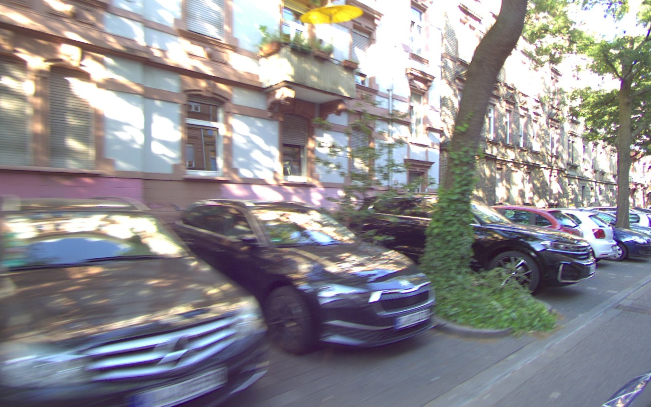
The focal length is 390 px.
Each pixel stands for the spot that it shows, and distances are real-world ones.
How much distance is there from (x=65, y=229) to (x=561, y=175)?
110ft

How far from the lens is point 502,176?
80.7 feet

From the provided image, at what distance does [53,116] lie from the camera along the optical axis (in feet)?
26.9

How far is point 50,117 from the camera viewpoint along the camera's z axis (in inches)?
321

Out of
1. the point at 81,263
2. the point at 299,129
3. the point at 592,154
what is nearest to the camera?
the point at 81,263

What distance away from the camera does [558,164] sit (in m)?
30.0

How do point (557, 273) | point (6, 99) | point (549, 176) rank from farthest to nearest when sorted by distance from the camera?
1. point (549, 176)
2. point (6, 99)
3. point (557, 273)

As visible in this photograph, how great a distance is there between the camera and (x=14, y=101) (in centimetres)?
771

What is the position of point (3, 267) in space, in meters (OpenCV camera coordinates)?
(-2.30, 0.44, 2.65)

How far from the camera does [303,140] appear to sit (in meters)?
13.5

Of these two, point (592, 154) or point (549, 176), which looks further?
point (592, 154)

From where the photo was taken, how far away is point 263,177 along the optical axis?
1204 cm

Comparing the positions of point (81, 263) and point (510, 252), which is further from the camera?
point (510, 252)

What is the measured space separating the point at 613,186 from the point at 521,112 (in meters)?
23.7

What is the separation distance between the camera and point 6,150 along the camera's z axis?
7.62 m

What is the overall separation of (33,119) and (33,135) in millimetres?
331

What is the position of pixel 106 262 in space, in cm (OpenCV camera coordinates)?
(-170, 44, 292)

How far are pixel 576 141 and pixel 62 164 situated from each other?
37.4 m

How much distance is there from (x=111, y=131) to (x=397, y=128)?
11.2 meters

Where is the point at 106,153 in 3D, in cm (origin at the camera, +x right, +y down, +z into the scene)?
(-509, -112, 879)

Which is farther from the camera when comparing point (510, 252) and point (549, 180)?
point (549, 180)

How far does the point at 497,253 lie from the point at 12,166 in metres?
9.48

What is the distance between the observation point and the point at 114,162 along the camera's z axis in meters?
8.93
